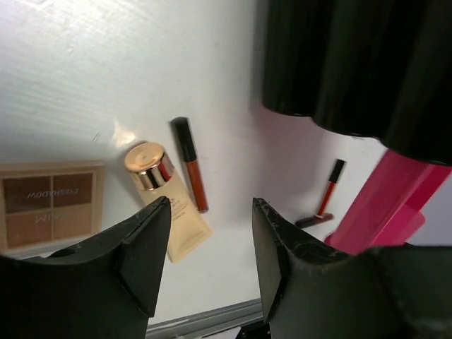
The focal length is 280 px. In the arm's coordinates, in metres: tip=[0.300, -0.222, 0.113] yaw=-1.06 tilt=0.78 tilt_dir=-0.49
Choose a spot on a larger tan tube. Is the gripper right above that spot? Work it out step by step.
Larger tan tube: at (156, 178)
Spot straight below the gripper: (143, 154)
Error right in the picture ≈ 0.003 m
Error up in the picture ≈ -0.018 m
Picture right, in the arm's axes = (cos(yaw), sin(yaw)) = (cos(-1.06), sin(-1.06)) = (0.489, -0.872)
Picture up, in the arm's axes = (-sin(yaw), cos(yaw)) = (0.872, 0.489)
Move = error right × picture right + error up × picture up = 0.003 × (0.489, -0.872) + (-0.018) × (0.872, 0.489) = (-0.014, -0.011) m
Goal = tip + move = (0.300, -0.222) + (-0.014, -0.011) = (0.286, -0.233) m
Distance to move = √((-0.014)² + (-0.011)²) = 0.018 m
Lined up (within 0.02 m)? 0.018 < 0.02, so yes
